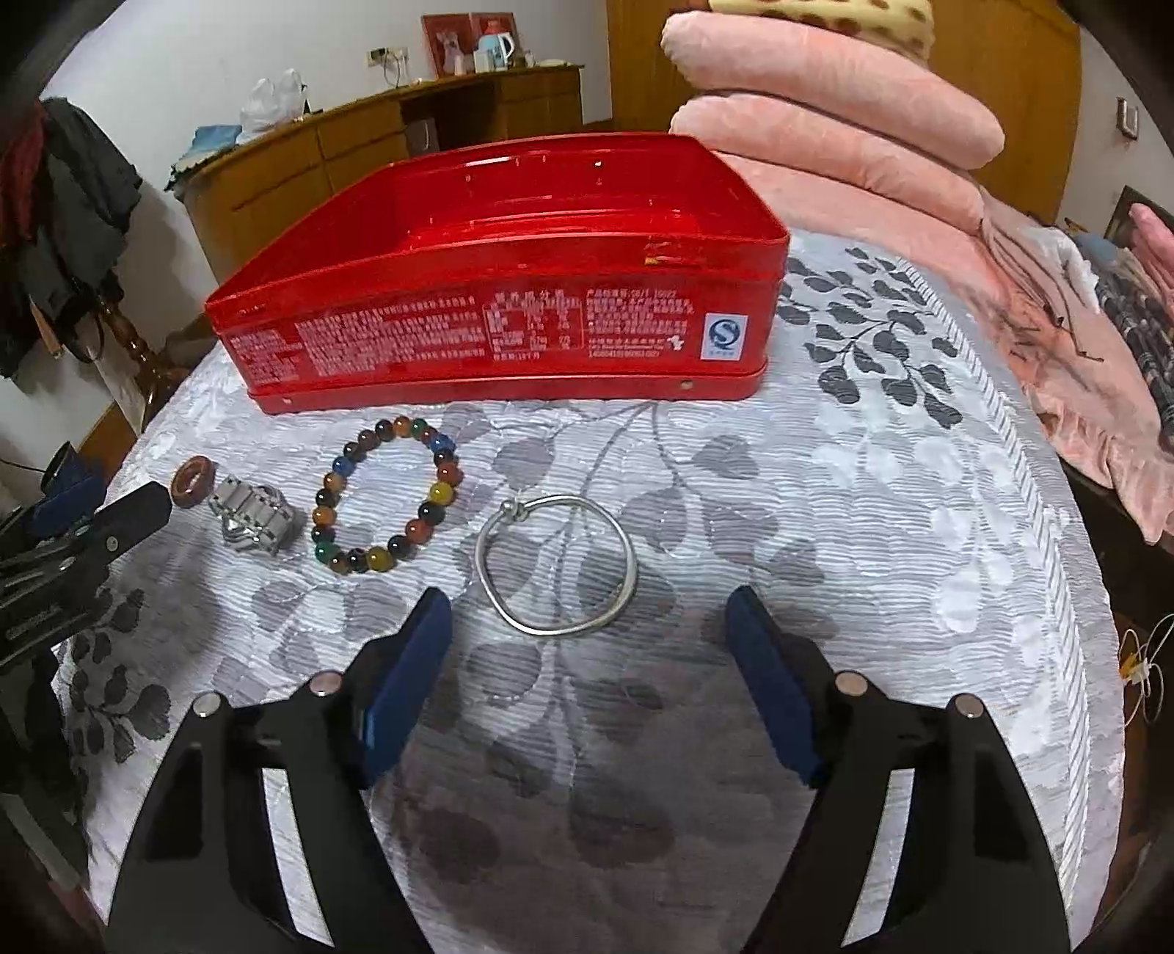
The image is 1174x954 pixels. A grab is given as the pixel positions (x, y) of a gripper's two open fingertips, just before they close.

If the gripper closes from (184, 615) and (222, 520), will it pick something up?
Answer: No

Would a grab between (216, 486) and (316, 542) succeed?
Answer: Yes

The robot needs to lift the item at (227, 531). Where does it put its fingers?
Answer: [[204, 511], [312, 536]]

